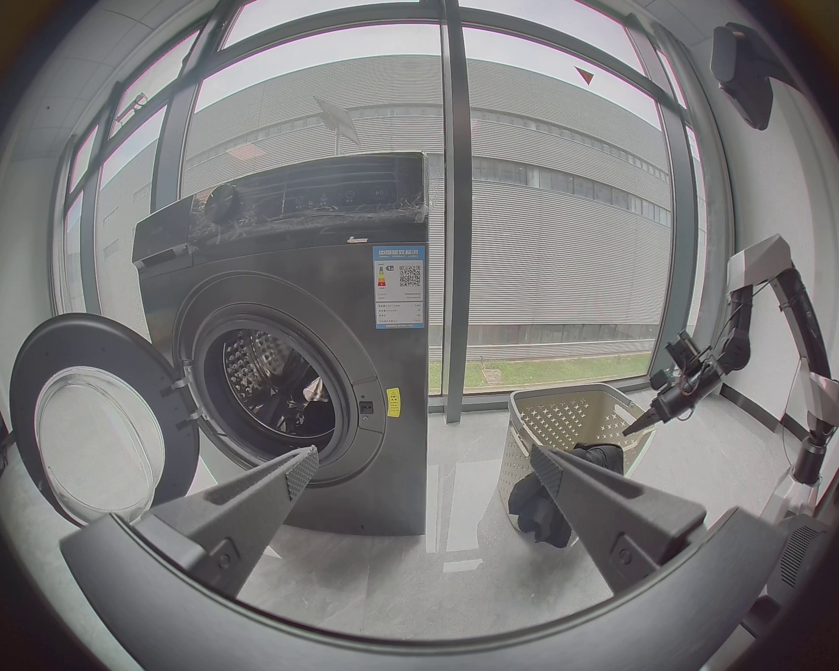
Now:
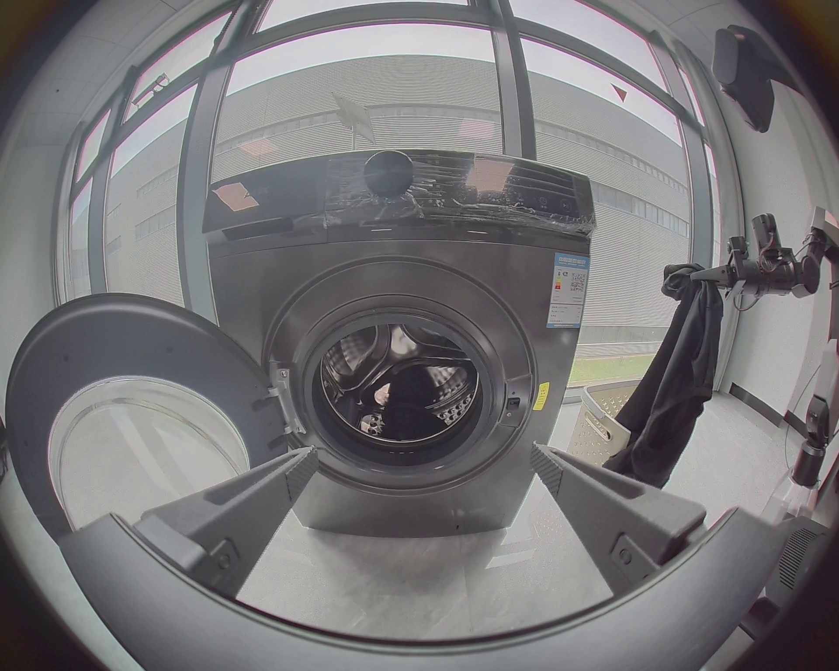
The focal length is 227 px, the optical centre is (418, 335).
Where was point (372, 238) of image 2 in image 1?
[217, 259]
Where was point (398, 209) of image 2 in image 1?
[228, 233]
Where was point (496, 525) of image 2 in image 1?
[406, 531]
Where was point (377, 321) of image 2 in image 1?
[232, 326]
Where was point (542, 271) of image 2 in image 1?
[359, 268]
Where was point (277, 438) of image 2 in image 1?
[182, 422]
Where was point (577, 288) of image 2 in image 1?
[409, 282]
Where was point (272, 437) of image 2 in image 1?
[178, 420]
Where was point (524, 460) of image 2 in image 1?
[400, 467]
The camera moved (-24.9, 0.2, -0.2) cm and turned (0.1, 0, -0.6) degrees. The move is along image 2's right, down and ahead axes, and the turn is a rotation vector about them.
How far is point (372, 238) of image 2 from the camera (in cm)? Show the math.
Same point in image 1: (217, 259)
Lens distortion: too large to triangulate
Estimated depth ~ 26.9 cm
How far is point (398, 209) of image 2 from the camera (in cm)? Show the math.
Same point in image 1: (228, 233)
Lens distortion: too large to triangulate
Estimated depth ~ 25.3 cm
